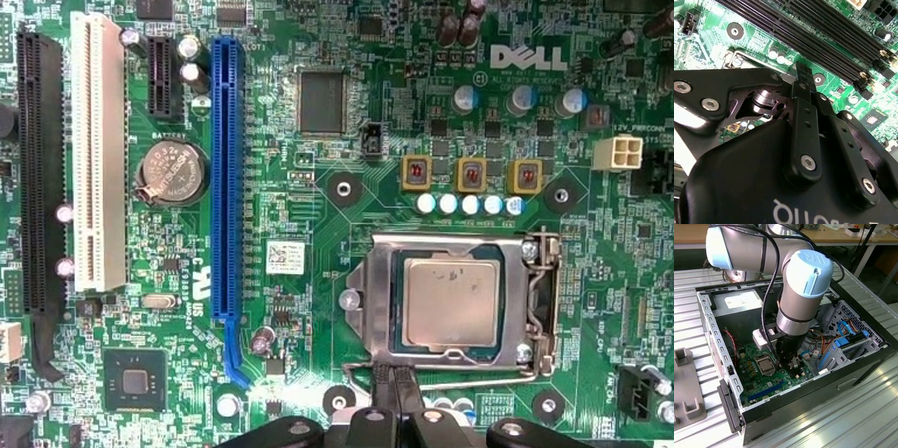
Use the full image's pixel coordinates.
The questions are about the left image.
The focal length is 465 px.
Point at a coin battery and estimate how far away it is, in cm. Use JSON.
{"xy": [169, 173], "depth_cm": 15.2}
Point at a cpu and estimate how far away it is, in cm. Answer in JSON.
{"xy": [449, 298], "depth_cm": 15.7}
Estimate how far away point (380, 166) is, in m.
0.159
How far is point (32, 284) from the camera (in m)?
0.150
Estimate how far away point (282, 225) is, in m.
0.160
